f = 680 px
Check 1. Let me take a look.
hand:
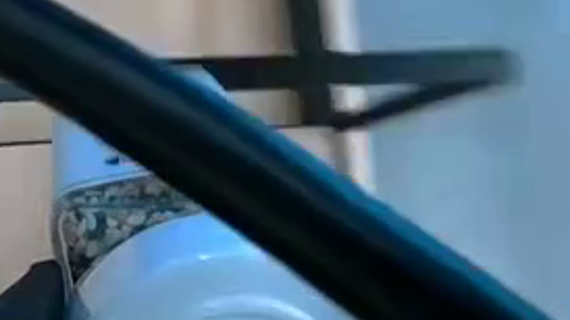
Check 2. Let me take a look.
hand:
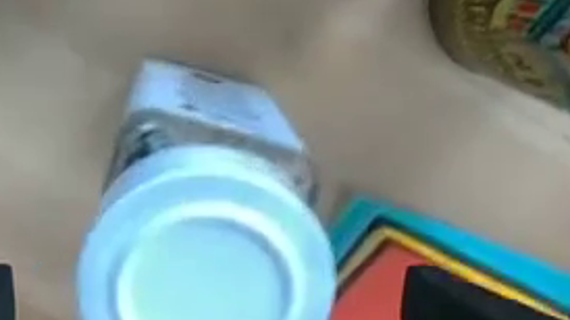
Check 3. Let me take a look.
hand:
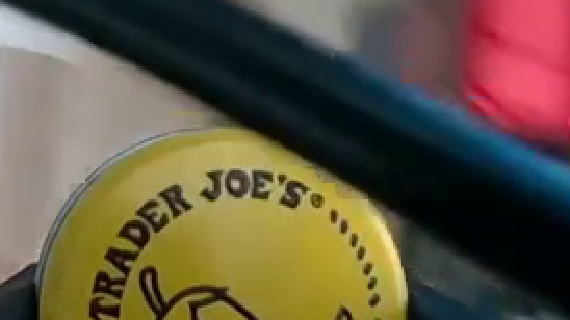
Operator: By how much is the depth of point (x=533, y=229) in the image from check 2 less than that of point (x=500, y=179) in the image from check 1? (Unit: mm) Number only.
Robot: 1199
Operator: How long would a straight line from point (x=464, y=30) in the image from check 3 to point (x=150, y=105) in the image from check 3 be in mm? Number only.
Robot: 144
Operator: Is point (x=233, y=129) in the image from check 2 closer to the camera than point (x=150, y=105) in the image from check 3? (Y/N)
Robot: Y
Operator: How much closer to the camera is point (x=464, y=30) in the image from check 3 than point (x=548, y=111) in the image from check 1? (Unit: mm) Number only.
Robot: 1241
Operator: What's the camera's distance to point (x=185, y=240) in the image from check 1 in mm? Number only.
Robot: 84
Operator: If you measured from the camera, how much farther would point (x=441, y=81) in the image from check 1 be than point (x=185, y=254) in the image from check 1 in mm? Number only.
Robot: 147
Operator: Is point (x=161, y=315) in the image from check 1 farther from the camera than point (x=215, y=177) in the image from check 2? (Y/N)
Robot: N
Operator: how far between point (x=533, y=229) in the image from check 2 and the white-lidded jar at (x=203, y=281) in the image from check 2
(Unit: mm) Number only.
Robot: 164
